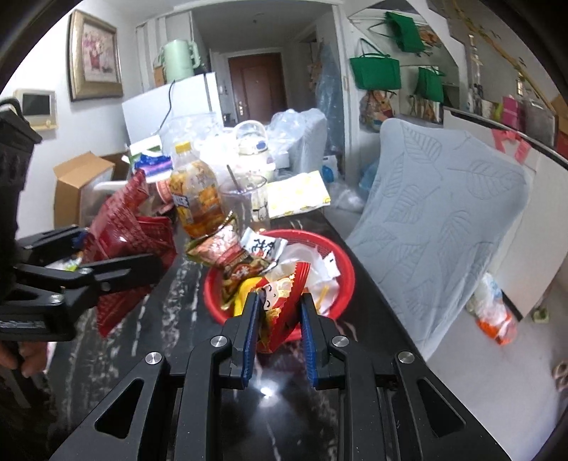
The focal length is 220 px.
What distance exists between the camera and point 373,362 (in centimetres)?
6.6

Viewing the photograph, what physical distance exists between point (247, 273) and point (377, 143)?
1986 millimetres

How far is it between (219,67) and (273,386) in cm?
384.8

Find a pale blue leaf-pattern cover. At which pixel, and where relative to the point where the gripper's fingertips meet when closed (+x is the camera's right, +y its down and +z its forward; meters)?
[443, 219], offset (0.352, -0.085, 0.242)

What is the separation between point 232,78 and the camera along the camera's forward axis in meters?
2.863

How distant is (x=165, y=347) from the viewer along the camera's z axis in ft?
0.789

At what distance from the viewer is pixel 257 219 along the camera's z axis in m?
0.370

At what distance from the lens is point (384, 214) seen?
21.09 inches

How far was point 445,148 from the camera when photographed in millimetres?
369

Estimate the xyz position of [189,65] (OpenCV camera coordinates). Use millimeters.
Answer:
(-446, -874, 748)

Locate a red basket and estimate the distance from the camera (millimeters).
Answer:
(346, 280), 234 millimeters

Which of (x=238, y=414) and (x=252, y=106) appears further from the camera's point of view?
(x=252, y=106)

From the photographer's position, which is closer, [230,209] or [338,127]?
[230,209]

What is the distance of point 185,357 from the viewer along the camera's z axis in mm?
68

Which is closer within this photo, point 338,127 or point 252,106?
point 338,127

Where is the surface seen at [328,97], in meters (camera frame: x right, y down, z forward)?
(0.469, -1.392, 1.727)

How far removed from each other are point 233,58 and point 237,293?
399.6cm

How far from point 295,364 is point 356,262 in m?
0.193

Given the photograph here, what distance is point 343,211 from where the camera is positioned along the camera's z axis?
5.873 feet
